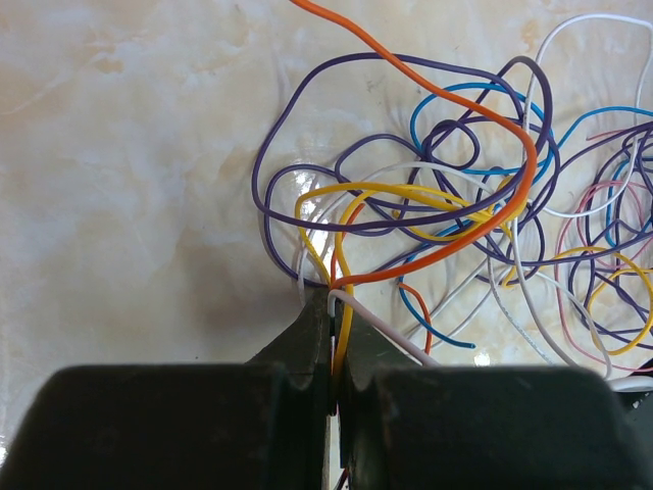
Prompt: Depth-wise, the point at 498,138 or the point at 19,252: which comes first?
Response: point at 19,252

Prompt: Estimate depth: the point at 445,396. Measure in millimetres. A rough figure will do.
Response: 32

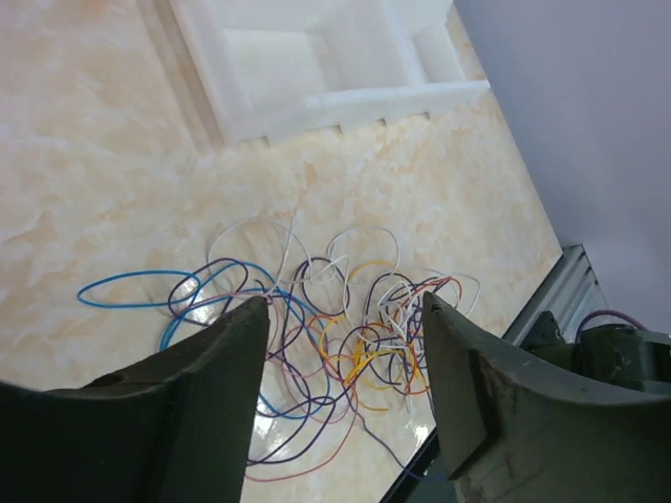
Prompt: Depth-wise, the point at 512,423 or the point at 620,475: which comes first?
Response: point at 620,475

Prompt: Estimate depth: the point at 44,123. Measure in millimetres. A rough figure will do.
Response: 252

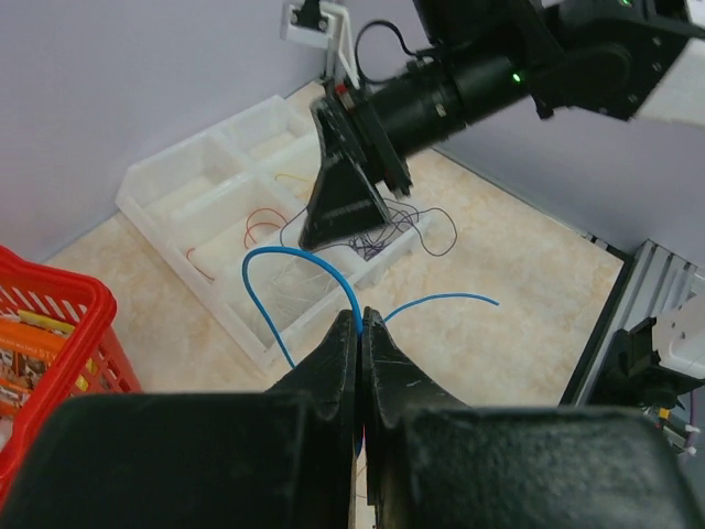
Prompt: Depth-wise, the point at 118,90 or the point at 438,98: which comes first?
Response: point at 438,98

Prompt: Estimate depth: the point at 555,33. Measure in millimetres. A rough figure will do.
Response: 271

